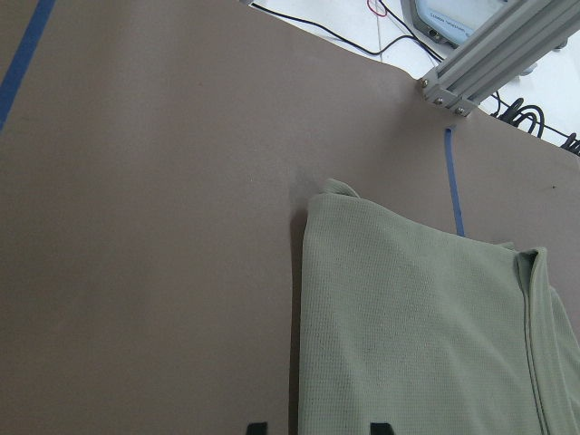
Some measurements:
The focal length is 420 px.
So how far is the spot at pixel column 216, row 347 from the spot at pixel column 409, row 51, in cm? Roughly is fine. 62 cm
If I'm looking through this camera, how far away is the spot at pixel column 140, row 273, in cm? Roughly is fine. 27 cm
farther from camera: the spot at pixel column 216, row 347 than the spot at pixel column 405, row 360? no
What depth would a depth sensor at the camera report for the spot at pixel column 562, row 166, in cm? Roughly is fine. 58 cm
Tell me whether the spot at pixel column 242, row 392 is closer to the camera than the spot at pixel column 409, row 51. yes
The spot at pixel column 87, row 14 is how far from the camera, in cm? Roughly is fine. 32 cm
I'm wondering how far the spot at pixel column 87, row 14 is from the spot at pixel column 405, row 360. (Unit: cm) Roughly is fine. 36 cm
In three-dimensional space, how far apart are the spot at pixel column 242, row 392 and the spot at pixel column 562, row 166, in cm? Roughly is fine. 54 cm
